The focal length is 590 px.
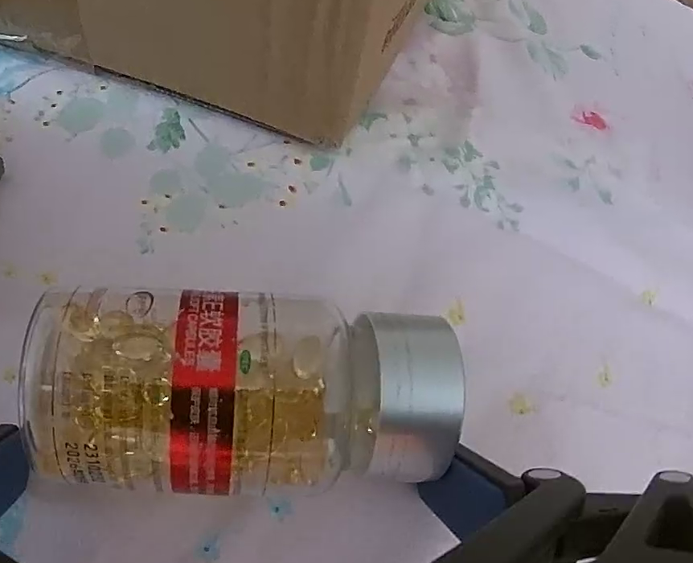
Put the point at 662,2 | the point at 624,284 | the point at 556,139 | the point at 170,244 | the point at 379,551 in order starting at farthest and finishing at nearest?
the point at 662,2 > the point at 556,139 > the point at 624,284 > the point at 170,244 > the point at 379,551

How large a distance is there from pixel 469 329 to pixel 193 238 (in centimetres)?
8.7

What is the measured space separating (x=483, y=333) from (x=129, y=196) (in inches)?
4.60

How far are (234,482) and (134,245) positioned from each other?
0.288 feet

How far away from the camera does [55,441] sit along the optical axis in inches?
3.96

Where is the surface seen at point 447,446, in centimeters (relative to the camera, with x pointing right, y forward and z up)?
(2.1, 11.8, -3.3)

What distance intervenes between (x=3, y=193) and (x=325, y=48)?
0.112 m

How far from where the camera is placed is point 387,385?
0.117 m

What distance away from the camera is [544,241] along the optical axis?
20.1 centimetres

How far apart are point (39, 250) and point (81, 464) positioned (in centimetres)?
8.6

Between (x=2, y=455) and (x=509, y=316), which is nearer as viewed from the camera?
(x=2, y=455)

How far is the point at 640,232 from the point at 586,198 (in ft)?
0.086

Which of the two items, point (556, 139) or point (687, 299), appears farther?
point (556, 139)

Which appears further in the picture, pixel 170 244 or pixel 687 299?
pixel 687 299

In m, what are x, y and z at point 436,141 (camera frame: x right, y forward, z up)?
(0.034, 0.212, 0.050)

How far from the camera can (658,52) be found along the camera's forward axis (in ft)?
0.950

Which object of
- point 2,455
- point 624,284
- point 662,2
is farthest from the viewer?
point 662,2

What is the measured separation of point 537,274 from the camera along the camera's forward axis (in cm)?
19.3

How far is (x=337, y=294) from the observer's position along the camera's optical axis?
174mm

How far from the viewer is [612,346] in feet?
0.610

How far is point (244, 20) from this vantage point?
157 mm

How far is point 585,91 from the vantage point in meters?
0.251

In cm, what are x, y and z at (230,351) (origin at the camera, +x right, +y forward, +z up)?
(-2.1, 10.9, -1.3)
